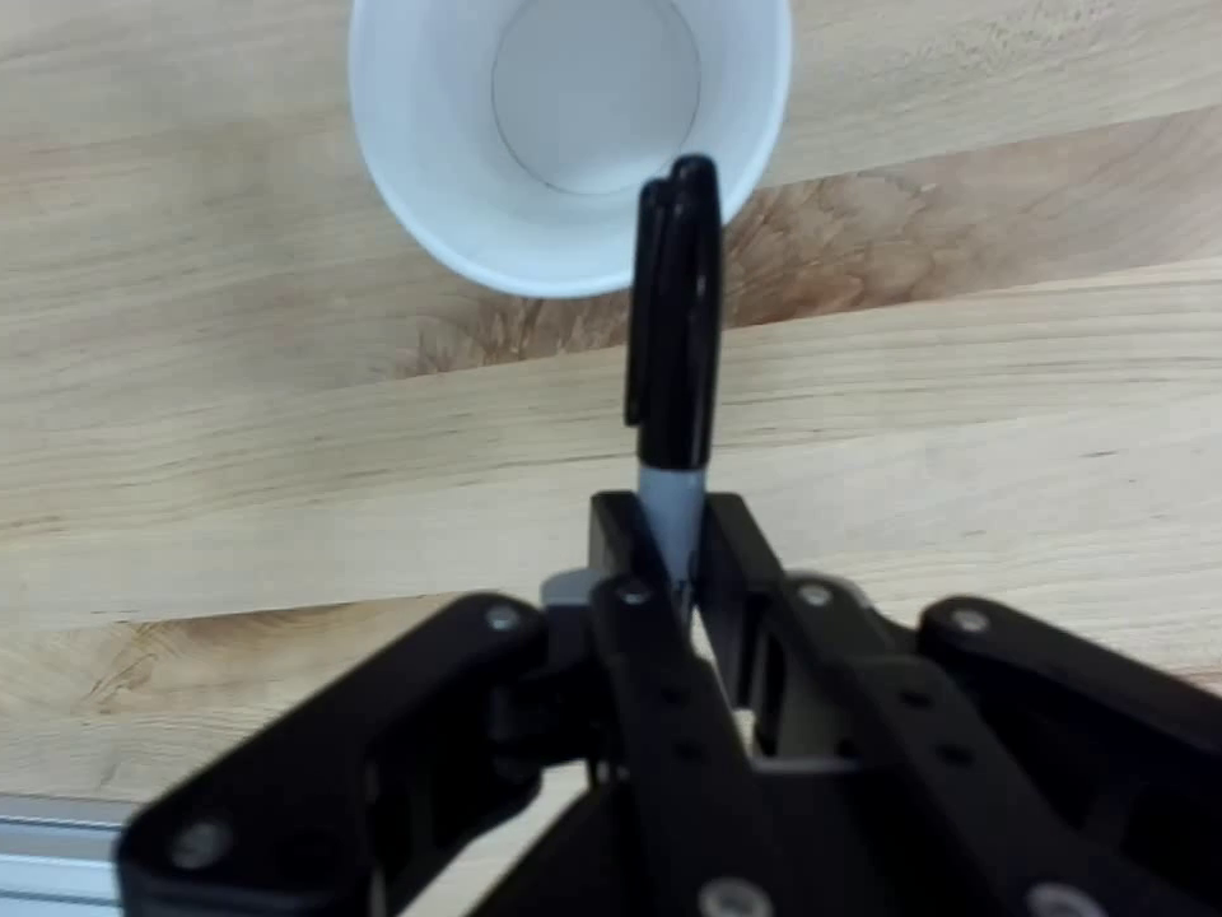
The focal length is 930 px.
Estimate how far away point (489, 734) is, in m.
0.12
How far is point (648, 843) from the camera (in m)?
0.07
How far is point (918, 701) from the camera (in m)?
0.10
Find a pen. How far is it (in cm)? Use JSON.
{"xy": [676, 316], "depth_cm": 14.9}
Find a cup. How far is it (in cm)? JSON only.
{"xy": [533, 103], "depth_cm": 28.0}
